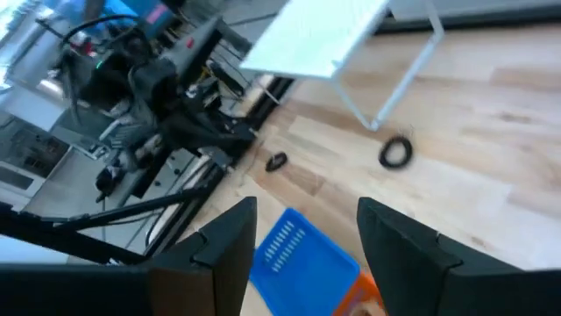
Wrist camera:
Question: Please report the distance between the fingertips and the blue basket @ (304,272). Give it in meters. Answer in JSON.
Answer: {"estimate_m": 0.338}

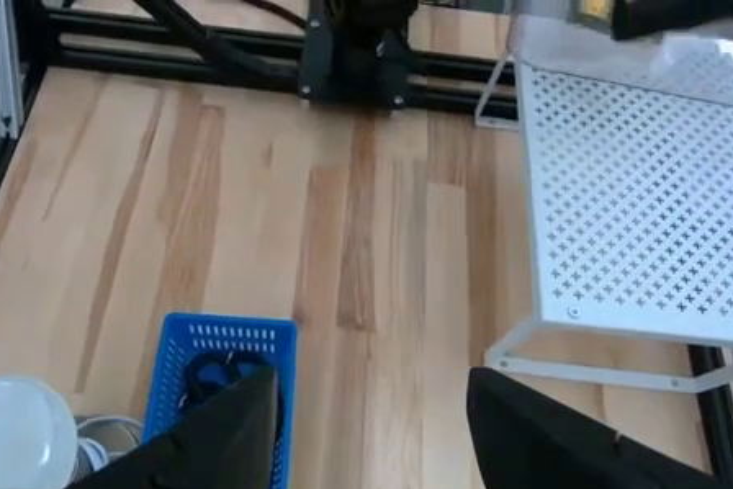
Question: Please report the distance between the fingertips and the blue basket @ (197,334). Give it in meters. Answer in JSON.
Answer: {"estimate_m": 0.384}

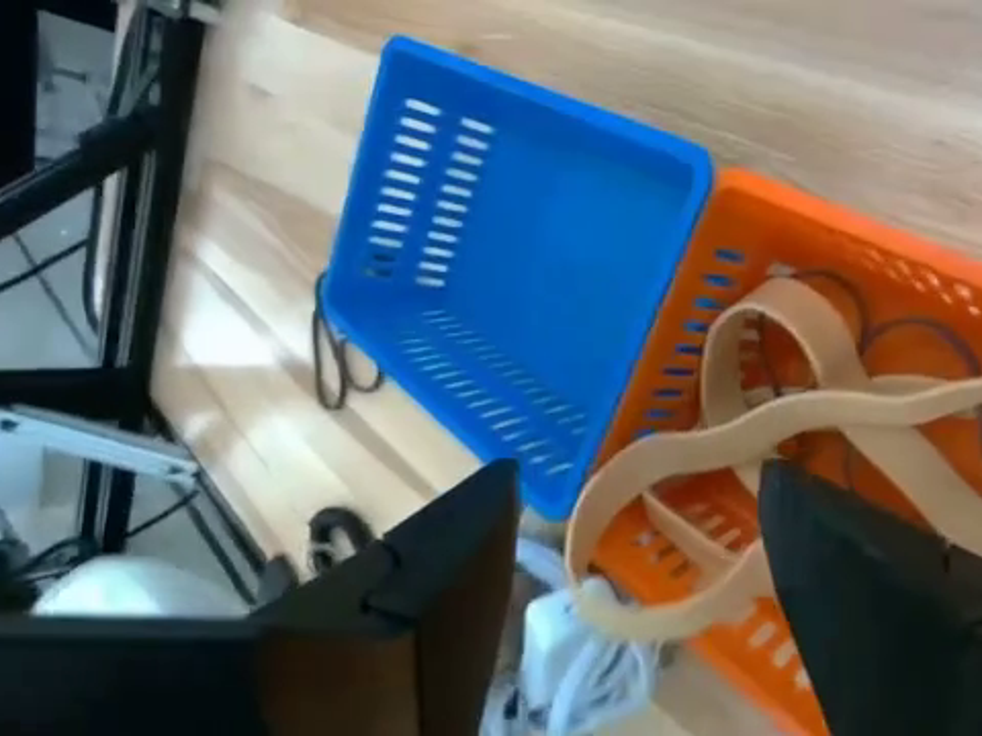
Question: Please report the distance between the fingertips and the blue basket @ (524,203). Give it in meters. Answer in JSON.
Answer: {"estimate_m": 0.192}

